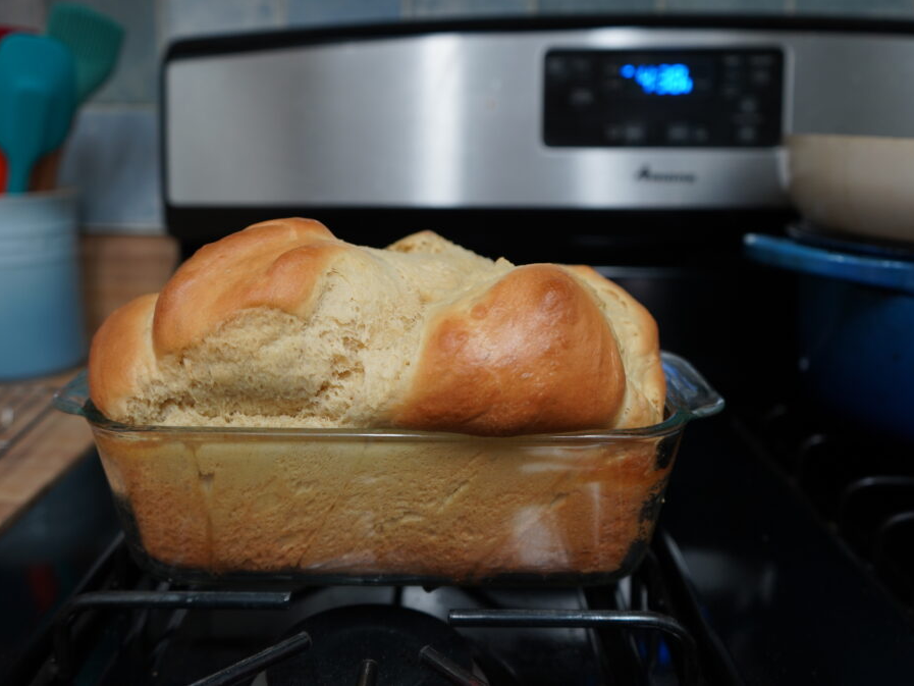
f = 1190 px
Question: Before I pick it up, is the silicone spatula seen at (87, 57) wider than 0.03 meters?
[1] Yes
[2] No
Answer: [1]

Question: Which of the glass loaf pan seen at (388, 499) and the light blue utensil holder seen at (5, 282) is at the front, depth-wise?
[1] the light blue utensil holder
[2] the glass loaf pan
Answer: [2]

Question: Quick question, how long is the brioche loaf seen at (378, 373)?
[1] 0.419 meters
[2] 0.260 meters
Answer: [2]

Question: So how far away from us is the brioche loaf seen at (378, 373) in this picture?
[1] 0.537 meters
[2] 0.367 meters
Answer: [1]

